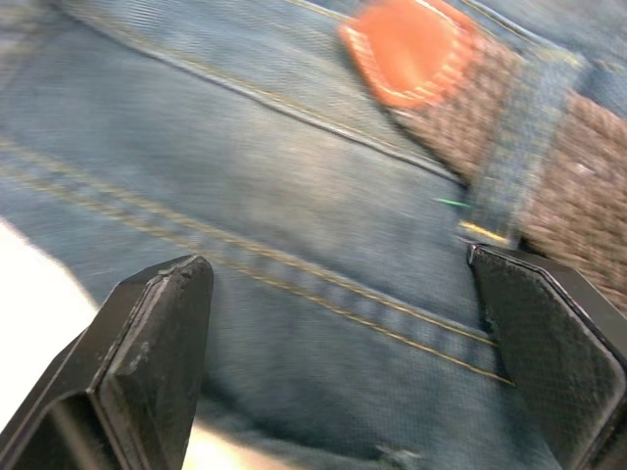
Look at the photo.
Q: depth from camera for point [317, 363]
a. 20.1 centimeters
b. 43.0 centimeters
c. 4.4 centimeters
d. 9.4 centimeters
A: d. 9.4 centimeters
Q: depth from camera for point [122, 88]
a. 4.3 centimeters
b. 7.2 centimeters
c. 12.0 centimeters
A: c. 12.0 centimeters
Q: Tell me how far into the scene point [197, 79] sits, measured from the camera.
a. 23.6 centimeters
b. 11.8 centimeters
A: b. 11.8 centimeters
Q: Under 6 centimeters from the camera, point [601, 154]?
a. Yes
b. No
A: b. No
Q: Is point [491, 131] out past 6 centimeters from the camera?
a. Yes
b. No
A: a. Yes
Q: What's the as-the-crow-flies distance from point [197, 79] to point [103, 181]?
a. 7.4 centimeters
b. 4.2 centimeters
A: b. 4.2 centimeters
